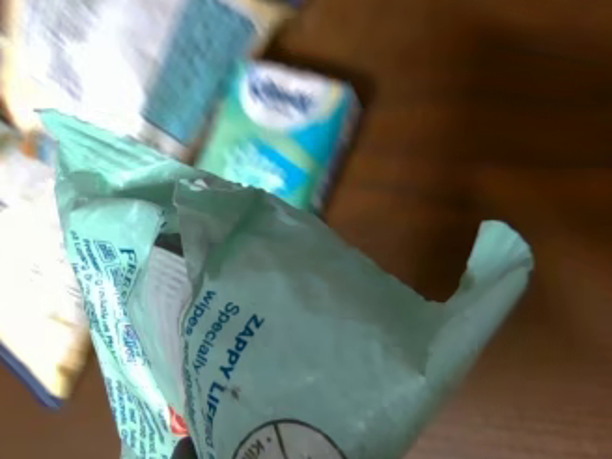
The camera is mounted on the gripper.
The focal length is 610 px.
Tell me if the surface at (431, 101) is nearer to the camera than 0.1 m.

No.

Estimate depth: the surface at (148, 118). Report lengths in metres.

0.236 m.

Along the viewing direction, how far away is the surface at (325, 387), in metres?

0.067 m.

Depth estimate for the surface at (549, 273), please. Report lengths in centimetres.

23.2 cm.

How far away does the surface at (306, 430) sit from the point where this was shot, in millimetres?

66 mm.

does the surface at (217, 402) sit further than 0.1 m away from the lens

No.

